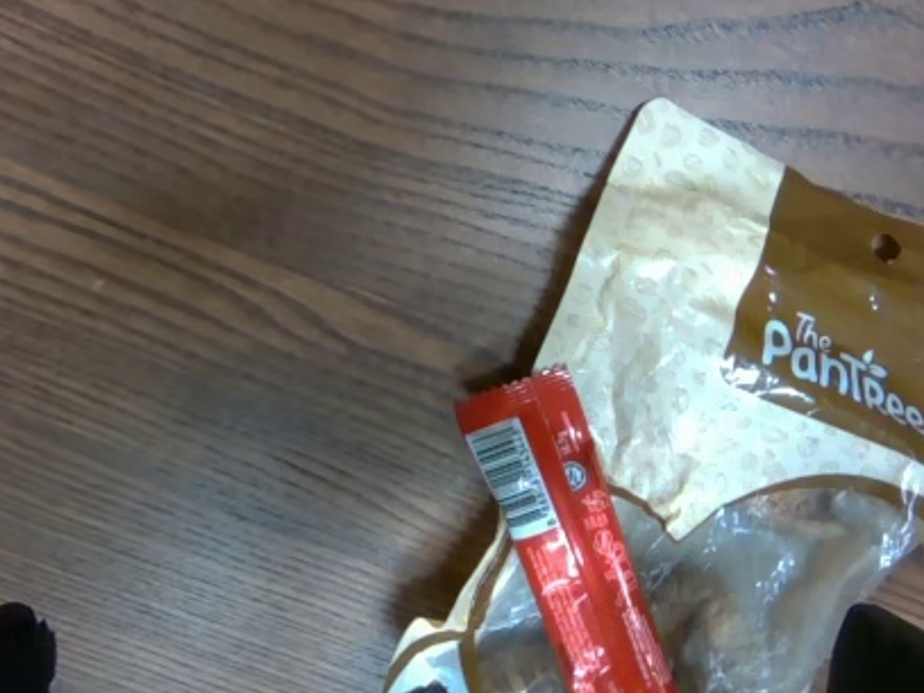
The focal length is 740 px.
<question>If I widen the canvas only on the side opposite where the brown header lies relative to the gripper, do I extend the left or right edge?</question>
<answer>left</answer>
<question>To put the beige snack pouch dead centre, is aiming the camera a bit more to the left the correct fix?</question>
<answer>no</answer>
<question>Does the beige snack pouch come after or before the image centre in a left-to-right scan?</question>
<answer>after</answer>
